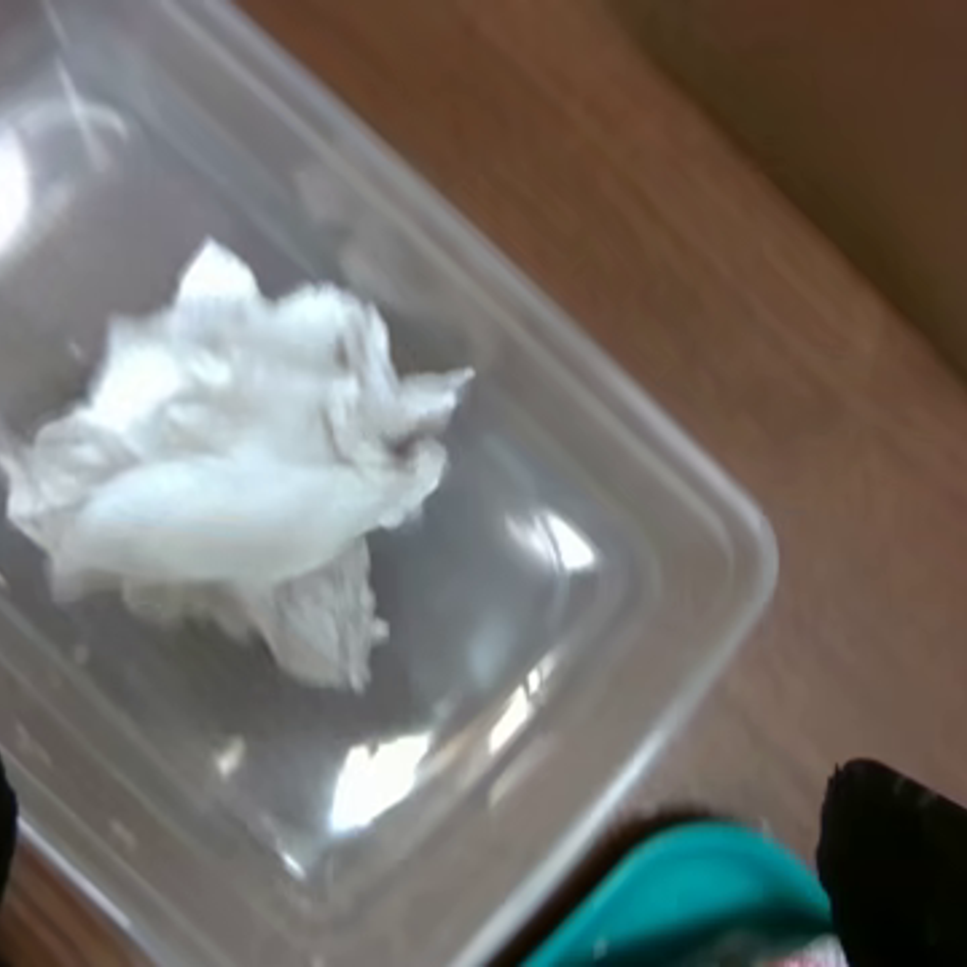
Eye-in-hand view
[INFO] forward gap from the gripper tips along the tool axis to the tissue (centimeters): 19.9
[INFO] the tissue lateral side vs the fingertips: left
